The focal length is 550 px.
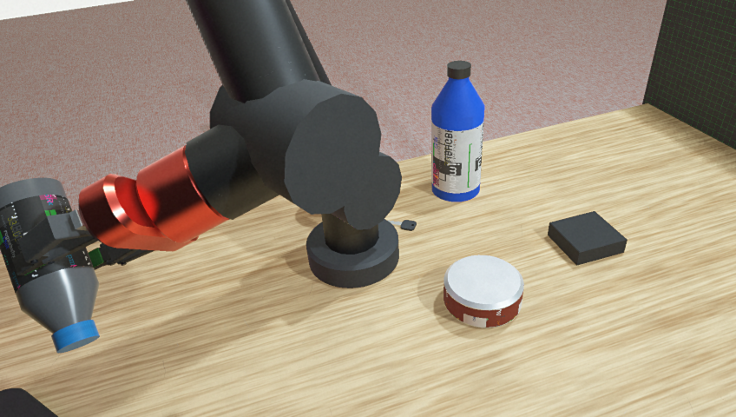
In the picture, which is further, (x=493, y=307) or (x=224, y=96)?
(x=493, y=307)

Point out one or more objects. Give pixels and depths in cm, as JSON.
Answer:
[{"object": "can", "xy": [483, 291], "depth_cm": 57.6}, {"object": "key", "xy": [404, 224], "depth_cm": 73.3}, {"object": "bottle", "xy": [55, 283], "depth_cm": 39.7}]

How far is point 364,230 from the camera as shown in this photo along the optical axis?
0.625 metres

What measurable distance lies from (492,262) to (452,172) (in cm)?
17.4

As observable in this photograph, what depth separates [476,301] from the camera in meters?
0.566

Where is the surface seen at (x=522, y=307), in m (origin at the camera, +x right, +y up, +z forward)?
(0.168, -0.109, 0.601)

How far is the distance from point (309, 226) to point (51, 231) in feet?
1.354

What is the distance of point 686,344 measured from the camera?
0.546 m

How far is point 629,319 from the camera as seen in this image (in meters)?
0.577

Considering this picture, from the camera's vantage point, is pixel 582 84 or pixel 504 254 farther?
pixel 582 84

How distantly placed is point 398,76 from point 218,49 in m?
2.487

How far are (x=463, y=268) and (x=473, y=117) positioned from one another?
206 millimetres

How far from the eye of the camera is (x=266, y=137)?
35.3 cm

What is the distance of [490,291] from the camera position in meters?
0.576

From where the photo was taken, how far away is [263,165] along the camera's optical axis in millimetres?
362

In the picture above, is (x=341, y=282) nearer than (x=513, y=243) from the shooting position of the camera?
Yes

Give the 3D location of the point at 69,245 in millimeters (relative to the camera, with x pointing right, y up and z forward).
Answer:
(-209, -26, 384)

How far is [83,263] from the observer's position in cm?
41.9
